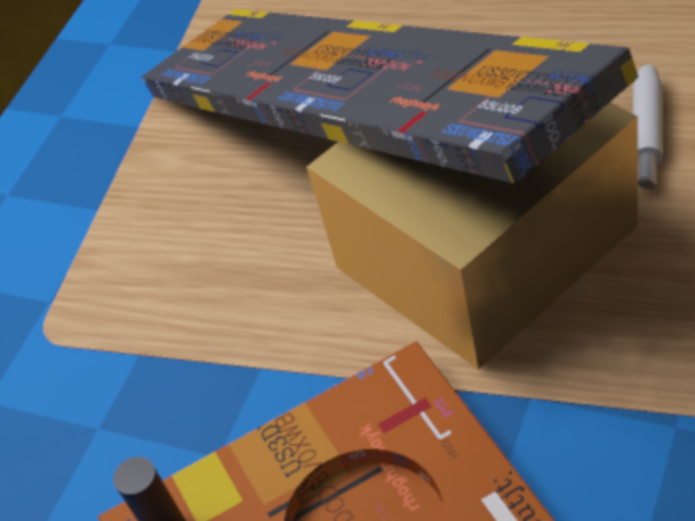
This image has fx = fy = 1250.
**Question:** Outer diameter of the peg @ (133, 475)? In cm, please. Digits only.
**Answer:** 1

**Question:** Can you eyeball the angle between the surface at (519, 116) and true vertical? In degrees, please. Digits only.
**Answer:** 69

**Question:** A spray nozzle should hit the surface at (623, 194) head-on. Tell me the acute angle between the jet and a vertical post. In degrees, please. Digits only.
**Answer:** 90

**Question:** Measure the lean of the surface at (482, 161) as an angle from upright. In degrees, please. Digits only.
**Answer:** 0

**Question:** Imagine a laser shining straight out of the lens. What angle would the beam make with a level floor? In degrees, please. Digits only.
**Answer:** 48

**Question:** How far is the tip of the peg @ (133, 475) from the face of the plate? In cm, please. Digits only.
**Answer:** 3

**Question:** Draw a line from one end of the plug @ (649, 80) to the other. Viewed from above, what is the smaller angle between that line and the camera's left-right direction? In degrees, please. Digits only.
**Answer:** 82

